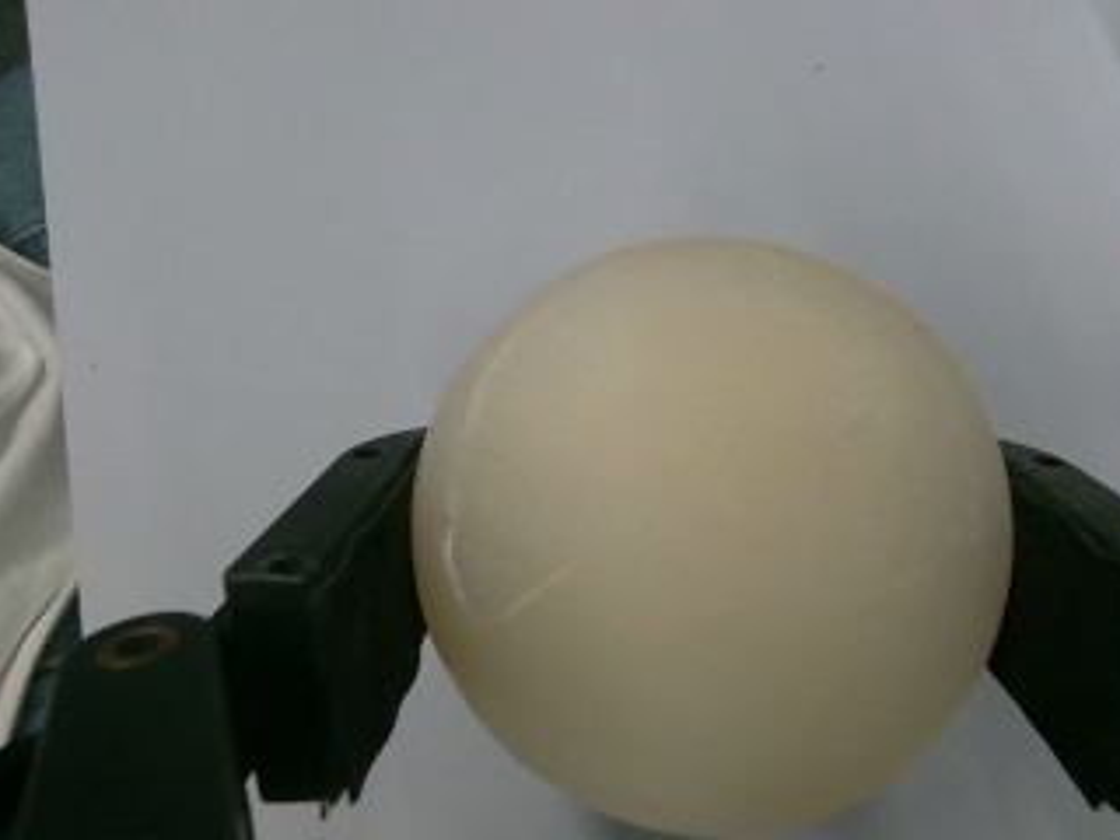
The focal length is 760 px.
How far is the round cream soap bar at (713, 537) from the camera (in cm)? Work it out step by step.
Real span ≈ 6.2 cm
Opposite edges: (414, 537), (1009, 537)
Span in the image = 1009 - 414 = 595 px
Distance from the camera = focal length · real span / span in the image = 760 · 6.2 / 595 = 7.9 cm
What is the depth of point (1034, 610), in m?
0.080
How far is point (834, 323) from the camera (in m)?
0.077
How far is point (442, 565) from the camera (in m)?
0.079
